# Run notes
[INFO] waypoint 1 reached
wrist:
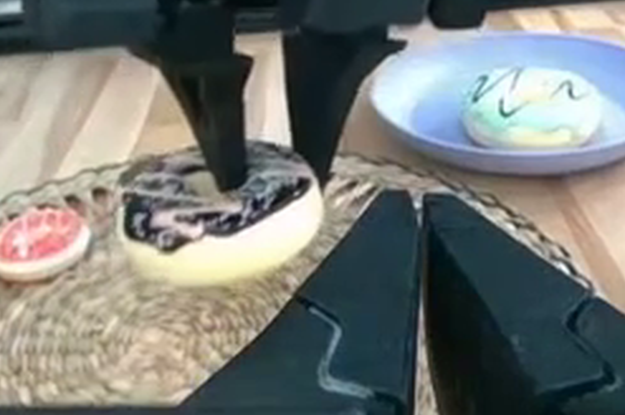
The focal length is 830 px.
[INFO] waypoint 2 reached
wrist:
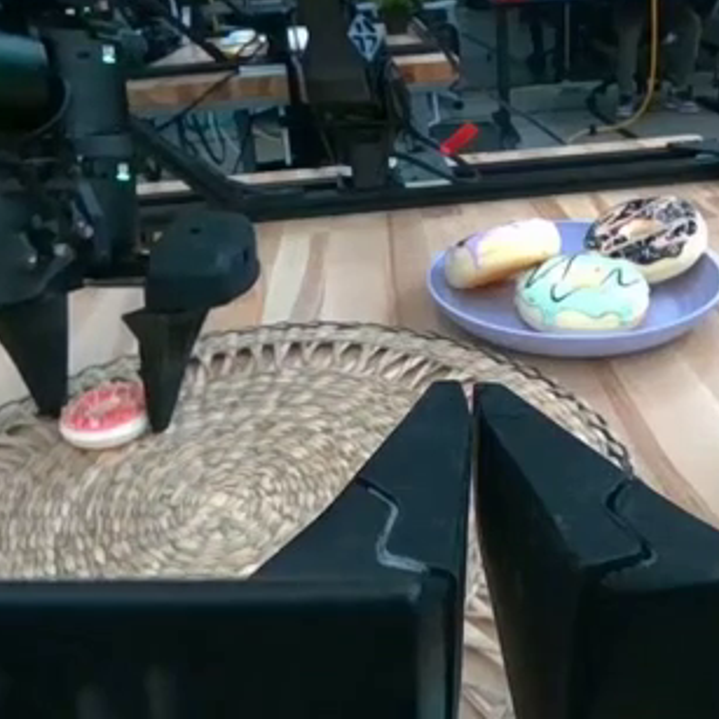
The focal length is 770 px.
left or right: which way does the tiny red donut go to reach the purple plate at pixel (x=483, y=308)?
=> right
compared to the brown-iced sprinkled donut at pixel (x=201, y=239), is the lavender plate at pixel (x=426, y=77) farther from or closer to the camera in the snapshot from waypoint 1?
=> farther
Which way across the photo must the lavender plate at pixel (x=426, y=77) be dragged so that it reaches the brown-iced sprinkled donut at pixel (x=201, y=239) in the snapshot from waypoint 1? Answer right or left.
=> left
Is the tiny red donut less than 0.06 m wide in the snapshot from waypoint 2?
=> yes
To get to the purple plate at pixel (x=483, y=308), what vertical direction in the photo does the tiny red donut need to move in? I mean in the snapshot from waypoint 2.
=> up
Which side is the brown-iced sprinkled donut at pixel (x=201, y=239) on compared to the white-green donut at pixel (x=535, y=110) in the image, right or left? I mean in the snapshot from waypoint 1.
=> left
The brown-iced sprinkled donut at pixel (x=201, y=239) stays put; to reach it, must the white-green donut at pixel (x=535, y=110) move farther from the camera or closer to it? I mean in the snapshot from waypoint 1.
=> closer
